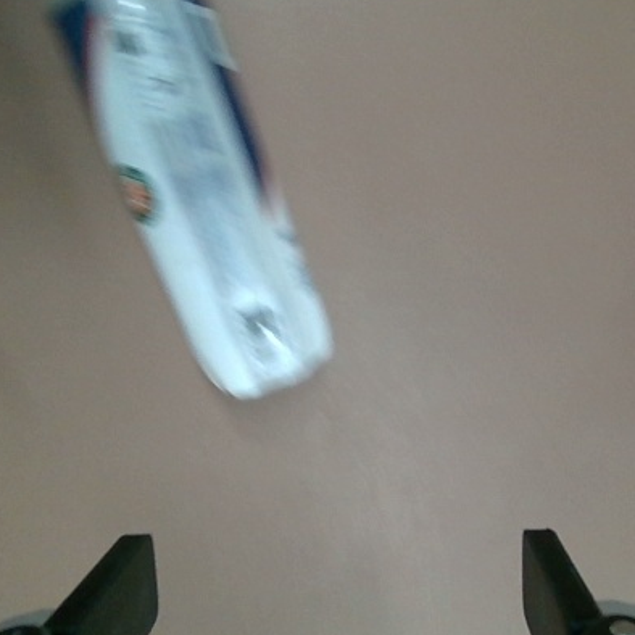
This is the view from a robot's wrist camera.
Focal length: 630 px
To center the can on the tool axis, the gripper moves 10.2 centimeters to the left and 18.1 centimeters up.
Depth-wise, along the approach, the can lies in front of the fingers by 14.7 centimeters.
